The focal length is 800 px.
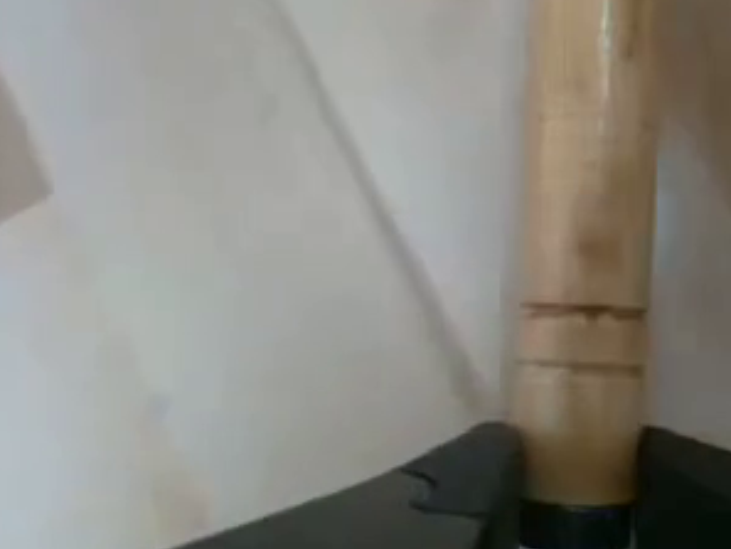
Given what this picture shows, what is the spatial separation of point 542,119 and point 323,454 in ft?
0.180

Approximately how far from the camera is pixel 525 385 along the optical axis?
0.096 m

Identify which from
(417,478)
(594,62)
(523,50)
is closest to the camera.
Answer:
(417,478)

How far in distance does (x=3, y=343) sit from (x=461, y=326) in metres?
0.068

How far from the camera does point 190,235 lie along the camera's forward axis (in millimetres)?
124

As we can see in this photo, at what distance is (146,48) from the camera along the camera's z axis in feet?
0.426

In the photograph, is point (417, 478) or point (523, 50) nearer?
point (417, 478)

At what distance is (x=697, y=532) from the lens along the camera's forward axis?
2.66 inches

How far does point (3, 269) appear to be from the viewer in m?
0.129

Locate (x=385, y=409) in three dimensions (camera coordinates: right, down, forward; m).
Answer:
(0.003, 0.019, 0.113)

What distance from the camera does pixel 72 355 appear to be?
0.409 ft

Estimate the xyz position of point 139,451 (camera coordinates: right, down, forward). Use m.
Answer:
(-0.032, 0.026, 0.120)

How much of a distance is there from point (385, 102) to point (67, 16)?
0.051 metres

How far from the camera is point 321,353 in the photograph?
0.383 feet

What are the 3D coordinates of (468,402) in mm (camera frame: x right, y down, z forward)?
(15, 18, 111)

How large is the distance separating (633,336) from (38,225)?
89 mm

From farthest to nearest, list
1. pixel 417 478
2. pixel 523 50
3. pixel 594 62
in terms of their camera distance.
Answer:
pixel 523 50, pixel 594 62, pixel 417 478

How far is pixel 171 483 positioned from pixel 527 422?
5.4 cm

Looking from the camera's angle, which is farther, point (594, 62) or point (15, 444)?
point (15, 444)

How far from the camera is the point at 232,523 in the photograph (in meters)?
0.116

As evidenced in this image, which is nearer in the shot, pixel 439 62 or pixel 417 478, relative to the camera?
pixel 417 478

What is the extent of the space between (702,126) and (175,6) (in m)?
0.081

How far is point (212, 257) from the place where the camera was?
0.402 feet
